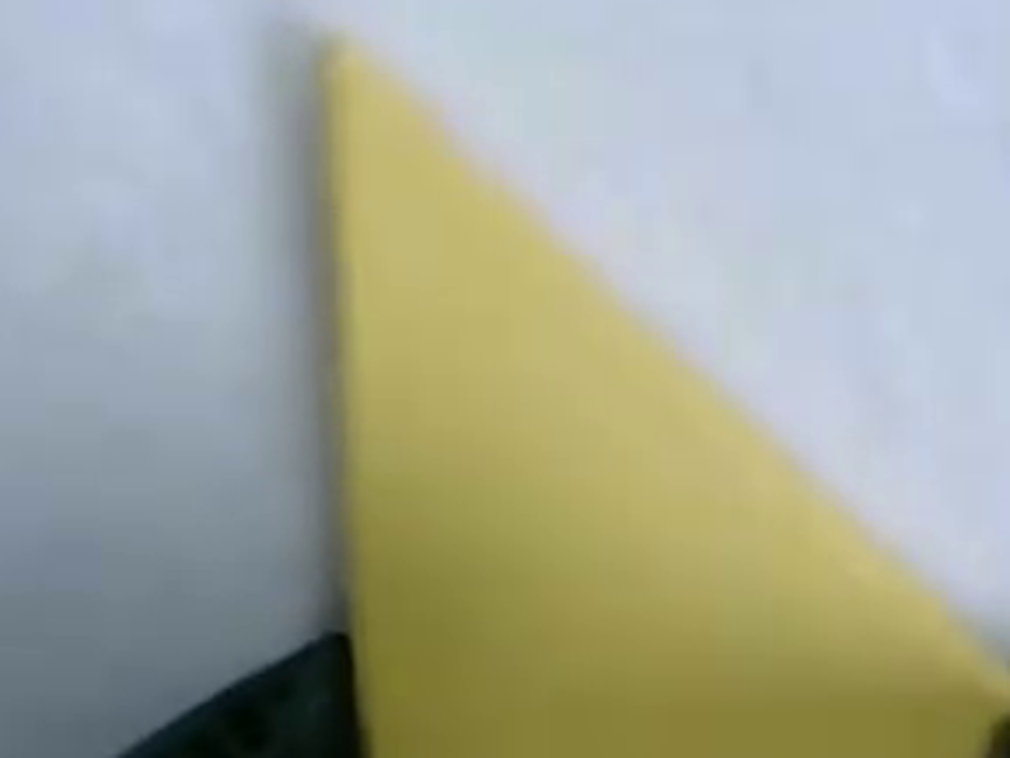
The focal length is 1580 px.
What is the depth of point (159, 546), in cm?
13.1
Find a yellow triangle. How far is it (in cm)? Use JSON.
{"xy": [665, 703], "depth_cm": 13.0}
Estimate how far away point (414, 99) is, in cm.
11.8
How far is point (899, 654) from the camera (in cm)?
12.9
